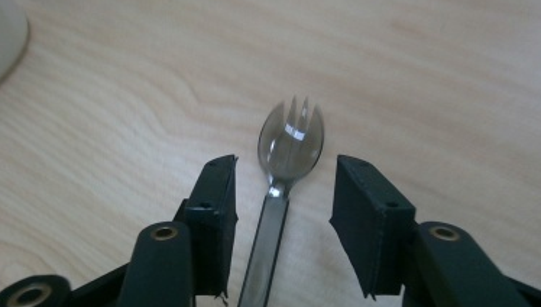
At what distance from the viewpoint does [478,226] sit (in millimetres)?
135

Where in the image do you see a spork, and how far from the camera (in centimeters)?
[287, 141], 15.4 centimeters

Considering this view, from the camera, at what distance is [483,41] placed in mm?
186

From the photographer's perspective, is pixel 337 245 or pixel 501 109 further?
pixel 501 109

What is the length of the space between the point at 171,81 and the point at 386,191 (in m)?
0.15

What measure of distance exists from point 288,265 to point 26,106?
0.601 ft

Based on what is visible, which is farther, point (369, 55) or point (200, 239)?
point (369, 55)

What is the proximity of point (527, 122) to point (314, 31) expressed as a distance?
12.3 cm

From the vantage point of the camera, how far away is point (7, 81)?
0.20 meters

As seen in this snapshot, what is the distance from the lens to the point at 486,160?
0.15 meters

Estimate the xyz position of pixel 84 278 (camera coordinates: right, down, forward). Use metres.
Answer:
(-0.082, 0.055, 0.134)

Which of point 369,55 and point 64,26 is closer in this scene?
point 369,55

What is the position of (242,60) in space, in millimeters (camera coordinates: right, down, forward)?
(-17, -57, 193)

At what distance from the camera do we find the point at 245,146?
0.16 metres

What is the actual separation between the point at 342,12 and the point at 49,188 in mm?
201

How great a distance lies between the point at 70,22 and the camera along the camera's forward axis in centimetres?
22.4

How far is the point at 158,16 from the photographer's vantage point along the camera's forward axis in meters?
0.22

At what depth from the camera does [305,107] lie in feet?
0.56
